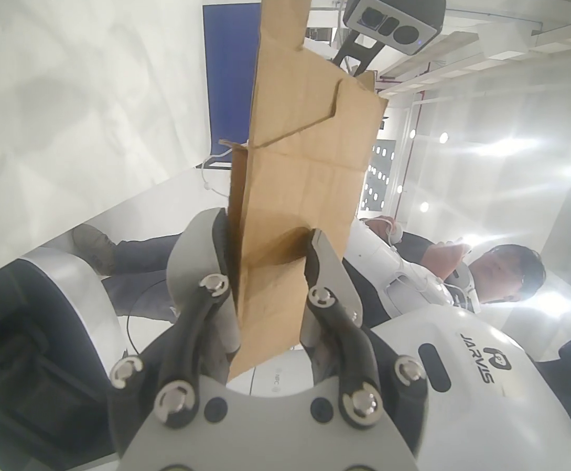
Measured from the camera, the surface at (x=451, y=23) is 453.9 centimeters away.
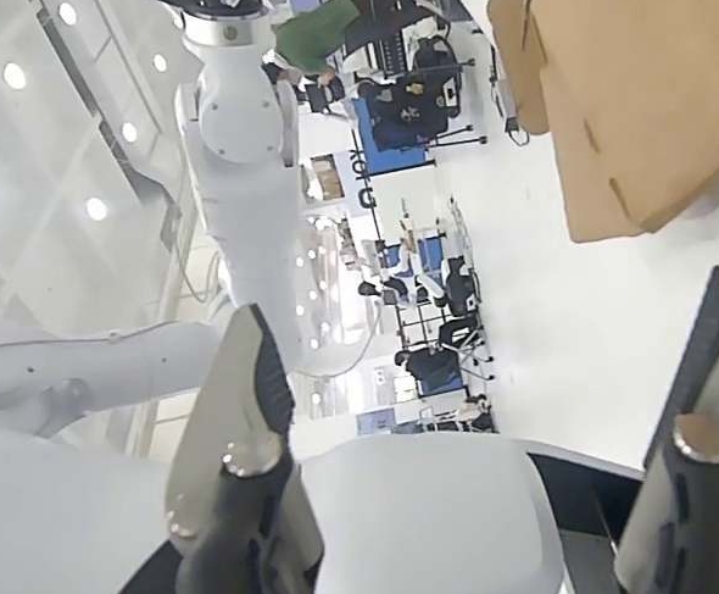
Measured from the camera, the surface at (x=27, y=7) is 582.7 centimeters away.
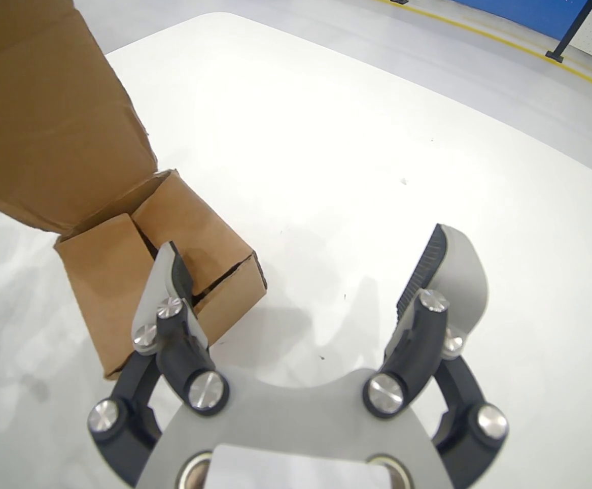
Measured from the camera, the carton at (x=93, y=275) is 12.1 centimeters away.
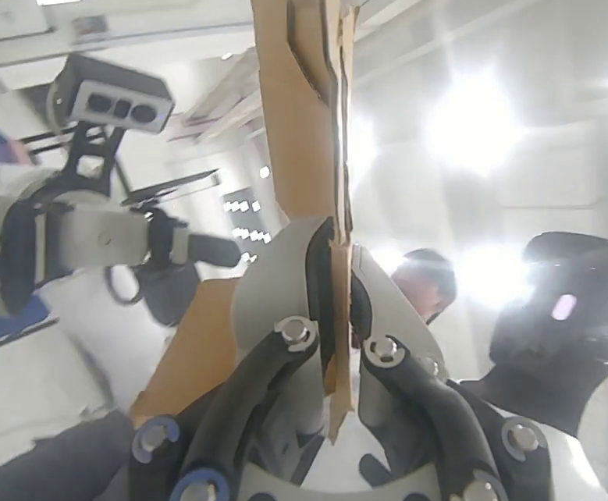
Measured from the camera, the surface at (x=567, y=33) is 390.0 centimeters away.
